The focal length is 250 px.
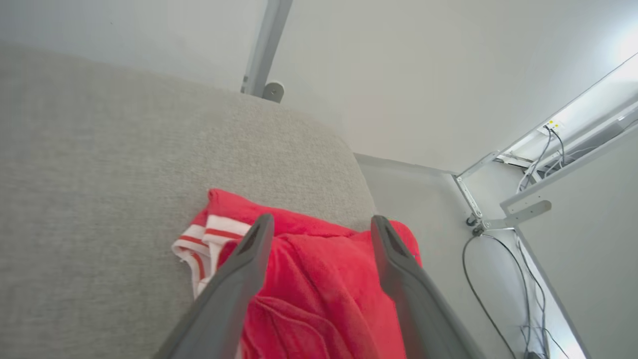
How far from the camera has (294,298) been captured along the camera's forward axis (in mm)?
144

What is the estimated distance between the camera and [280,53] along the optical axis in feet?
1.56

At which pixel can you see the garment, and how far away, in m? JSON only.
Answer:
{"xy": [319, 289], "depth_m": 0.147}

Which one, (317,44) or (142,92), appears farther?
(317,44)

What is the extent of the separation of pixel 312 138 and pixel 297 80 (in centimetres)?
26.4

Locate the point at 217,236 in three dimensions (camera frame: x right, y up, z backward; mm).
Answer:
(-67, -37, -163)

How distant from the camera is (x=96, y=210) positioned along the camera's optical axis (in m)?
0.16

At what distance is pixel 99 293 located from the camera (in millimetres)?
138

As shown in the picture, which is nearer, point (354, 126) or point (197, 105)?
point (197, 105)

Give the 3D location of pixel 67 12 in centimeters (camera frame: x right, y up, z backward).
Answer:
(-31.8, 21.2, -29.0)

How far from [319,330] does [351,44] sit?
522 mm

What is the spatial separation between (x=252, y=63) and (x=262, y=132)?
0.761 feet

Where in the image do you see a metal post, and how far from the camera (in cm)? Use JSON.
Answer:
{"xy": [263, 49], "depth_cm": 44.1}

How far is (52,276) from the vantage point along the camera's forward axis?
0.429 ft

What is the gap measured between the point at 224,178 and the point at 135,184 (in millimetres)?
67

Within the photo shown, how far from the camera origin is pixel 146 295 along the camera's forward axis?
0.15 meters

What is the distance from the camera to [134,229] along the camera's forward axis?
0.541ft

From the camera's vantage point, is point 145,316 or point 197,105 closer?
point 145,316

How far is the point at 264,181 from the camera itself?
24.3 centimetres
